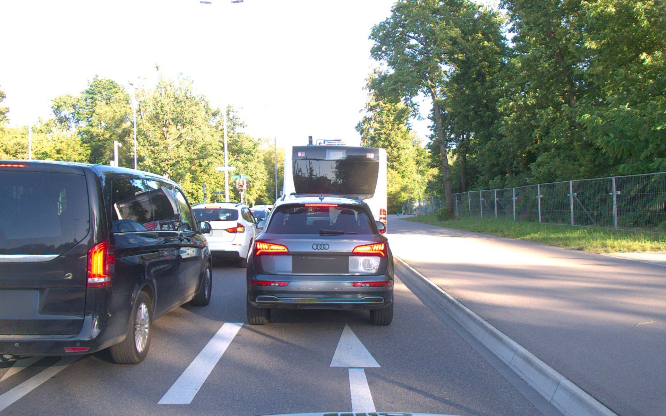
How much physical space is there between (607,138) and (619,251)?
287 inches

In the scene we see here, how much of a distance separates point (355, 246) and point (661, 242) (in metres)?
11.9

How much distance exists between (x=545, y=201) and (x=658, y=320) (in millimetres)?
22967

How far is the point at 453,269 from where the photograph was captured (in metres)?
11.8

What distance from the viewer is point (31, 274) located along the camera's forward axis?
4.42 metres

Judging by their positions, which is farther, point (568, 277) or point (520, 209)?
point (520, 209)

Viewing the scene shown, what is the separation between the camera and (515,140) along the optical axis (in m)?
33.3

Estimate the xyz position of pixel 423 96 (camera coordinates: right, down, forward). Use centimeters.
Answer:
(629, -756, 4128)

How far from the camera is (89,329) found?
14.6ft

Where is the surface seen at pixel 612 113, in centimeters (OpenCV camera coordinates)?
(937, -298, 1913)

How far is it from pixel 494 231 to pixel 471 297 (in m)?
16.6

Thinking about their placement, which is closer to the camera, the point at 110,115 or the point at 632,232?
the point at 632,232

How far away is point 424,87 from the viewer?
39773 millimetres

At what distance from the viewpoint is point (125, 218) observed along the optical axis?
16.6 ft

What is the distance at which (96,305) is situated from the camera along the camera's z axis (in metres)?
4.53

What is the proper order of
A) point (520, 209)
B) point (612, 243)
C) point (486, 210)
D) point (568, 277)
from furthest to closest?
point (486, 210) → point (520, 209) → point (612, 243) → point (568, 277)

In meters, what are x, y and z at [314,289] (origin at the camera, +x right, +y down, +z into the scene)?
(-0.28, 0.93, 6.42)

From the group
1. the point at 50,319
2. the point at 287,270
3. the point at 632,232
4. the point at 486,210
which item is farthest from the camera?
the point at 486,210

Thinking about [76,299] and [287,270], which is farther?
[287,270]

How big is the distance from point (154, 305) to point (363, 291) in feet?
7.51

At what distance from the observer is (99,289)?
4.49m

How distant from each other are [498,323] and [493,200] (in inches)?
1331

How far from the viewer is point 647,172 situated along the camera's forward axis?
1957cm
